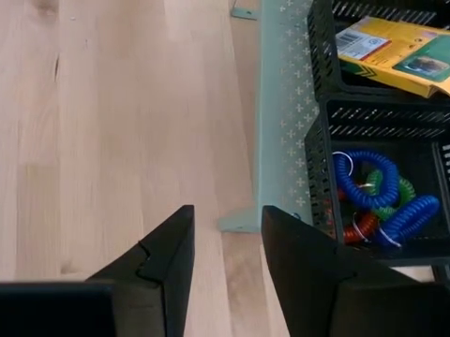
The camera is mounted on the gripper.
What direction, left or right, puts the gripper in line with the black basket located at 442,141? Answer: That's right.
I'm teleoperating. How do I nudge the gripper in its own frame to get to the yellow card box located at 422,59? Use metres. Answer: The TCP reaches the yellow card box located at 422,59 after a tool-frame translation of 0.147 m to the right, 0.052 m up and 0.136 m forward.
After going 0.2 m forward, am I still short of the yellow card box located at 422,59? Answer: No.
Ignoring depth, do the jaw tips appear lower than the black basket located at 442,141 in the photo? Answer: Yes.
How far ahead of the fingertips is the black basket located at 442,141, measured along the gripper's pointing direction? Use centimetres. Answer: 16.0 cm from the fingertips.
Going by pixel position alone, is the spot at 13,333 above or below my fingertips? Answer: In the shot, the spot at 13,333 is below the fingertips.
